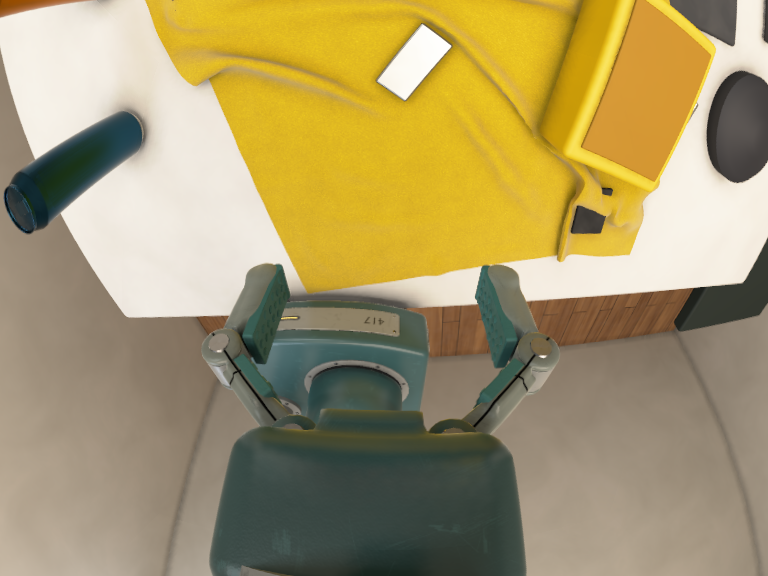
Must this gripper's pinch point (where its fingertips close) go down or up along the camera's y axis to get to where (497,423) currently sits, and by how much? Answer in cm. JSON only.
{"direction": "down", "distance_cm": 3.7}

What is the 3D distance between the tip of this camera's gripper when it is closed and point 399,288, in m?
0.375

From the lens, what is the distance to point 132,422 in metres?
1.087

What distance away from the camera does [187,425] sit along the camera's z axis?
4.848 ft

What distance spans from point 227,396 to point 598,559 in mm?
2118

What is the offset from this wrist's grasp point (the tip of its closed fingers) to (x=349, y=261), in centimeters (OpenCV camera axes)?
(-4.7, -3.3, 34.1)

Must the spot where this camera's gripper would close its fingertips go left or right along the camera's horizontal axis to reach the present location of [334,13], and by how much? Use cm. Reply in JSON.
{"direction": "left", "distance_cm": 4.7}

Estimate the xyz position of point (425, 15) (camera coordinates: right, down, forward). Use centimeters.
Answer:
(3.9, -25.8, 24.1)

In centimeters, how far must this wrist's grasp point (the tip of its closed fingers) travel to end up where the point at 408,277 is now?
35.9

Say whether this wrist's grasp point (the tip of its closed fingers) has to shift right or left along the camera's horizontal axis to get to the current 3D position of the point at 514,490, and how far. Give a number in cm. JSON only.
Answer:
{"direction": "right", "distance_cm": 2.4}

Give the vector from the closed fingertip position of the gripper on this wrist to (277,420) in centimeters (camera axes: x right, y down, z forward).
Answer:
(-2.4, 3.5, -4.9)

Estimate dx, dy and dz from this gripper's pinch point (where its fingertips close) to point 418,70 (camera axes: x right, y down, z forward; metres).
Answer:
(0.035, -0.213, 0.162)

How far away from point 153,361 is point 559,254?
165.1 cm

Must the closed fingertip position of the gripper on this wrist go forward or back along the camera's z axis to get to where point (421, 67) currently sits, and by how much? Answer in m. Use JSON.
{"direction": "forward", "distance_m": 0.160}

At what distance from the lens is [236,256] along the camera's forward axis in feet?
1.507

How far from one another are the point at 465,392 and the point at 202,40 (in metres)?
1.739

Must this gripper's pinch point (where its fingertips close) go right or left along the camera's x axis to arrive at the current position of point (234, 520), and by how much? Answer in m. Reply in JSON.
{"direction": "left", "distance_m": 0.025}

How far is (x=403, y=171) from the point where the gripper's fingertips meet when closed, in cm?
28.2

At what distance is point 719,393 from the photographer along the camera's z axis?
1190mm

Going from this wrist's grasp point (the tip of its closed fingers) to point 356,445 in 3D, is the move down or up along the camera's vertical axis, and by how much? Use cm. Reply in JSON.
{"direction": "down", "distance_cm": 3.2}
